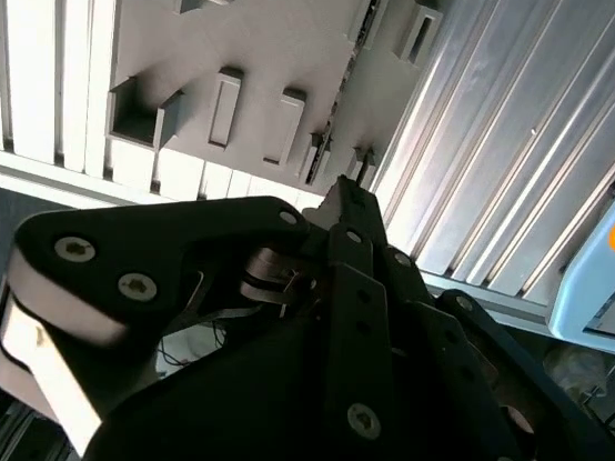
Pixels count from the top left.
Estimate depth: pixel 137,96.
It's 332 millimeters away.
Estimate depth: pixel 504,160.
It's 352 millimeters away.
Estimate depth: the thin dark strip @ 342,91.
It's 317 millimeters away.
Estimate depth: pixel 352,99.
It's 325 millimeters away.
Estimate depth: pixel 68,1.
It's 304 millimeters away.
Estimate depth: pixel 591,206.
It's 368 millimeters away.
